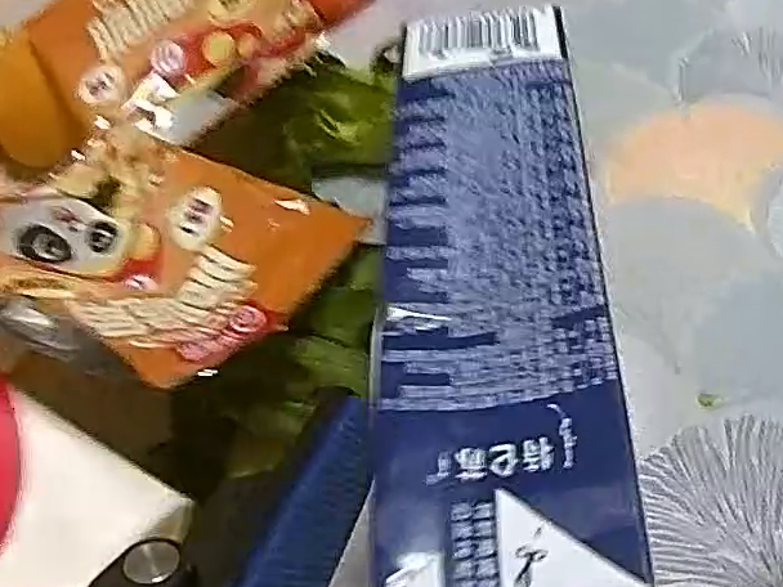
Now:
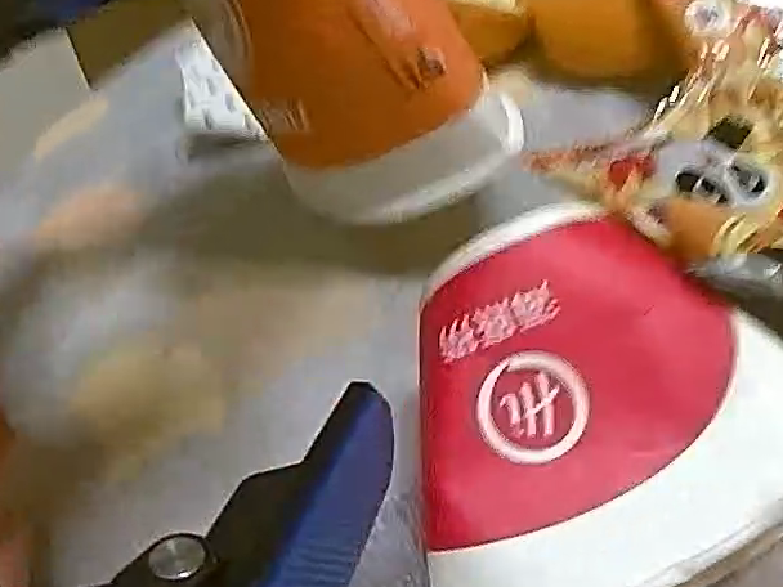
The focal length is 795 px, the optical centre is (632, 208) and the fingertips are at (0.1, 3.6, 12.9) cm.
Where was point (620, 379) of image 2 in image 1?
out of view
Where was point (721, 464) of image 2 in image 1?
[29, 560]
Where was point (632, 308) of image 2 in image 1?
out of view
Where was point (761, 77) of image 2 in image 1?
[138, 135]
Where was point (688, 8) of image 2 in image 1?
[82, 81]
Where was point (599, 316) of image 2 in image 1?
out of view
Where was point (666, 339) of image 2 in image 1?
out of view
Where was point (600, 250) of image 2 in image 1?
out of view
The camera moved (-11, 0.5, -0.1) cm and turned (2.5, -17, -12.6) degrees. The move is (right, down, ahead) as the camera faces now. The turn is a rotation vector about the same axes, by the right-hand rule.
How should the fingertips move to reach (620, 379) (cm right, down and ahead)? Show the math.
Match in image 1: out of view, so can't triangulate
Depth by eye: about 14.3 cm
Right of the camera = (x - centre x) * depth / focal length = (620 - 632) * 14.3 / 795 = -0.2 cm
Down from the camera = (y - centre y) * depth / focal length = (379 - 208) * 14.3 / 795 = 3.1 cm
From the fingertips = (right, down, depth) - fingertips = (-0.2, 3.1, 14.3) - (0.1, 3.6, 12.9) = (-0.3, -0.5, 1.4) cm
If I closed now, would that point be between the fingertips? maybe
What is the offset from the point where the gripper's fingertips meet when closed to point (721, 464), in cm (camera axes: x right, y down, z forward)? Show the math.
Match in image 1: (29, 560)
Lens distortion: too large to triangulate
Depth by eye: about 14.0 cm
Right of the camera: about 1.6 cm
Down from the camera: about 4.7 cm
From the fingertips = (right, down, depth) - fingertips = (1.6, 4.7, 14.0) - (0.1, 3.6, 12.9) = (1.5, 1.1, 1.1) cm
If I closed now, would that point be between the fingertips? maybe
